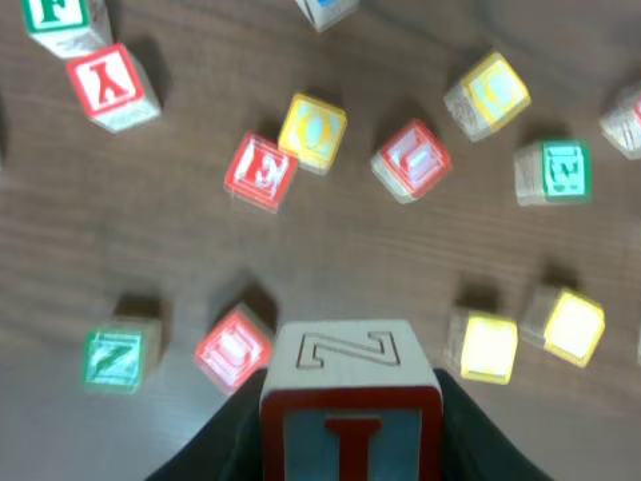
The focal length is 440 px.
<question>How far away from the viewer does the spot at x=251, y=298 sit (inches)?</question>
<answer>10.3 in</answer>
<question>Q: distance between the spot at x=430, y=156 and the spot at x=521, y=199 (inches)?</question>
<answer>3.1 in</answer>
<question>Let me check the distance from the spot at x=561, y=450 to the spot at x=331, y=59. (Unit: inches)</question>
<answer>11.4 in</answer>
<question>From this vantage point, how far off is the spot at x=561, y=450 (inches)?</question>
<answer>10.8 in</answer>
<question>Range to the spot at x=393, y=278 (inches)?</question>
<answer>10.4 in</answer>
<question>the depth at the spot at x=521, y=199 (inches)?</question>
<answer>10.6 in</answer>
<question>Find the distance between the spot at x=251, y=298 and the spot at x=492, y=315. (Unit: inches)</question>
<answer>5.9 in</answer>
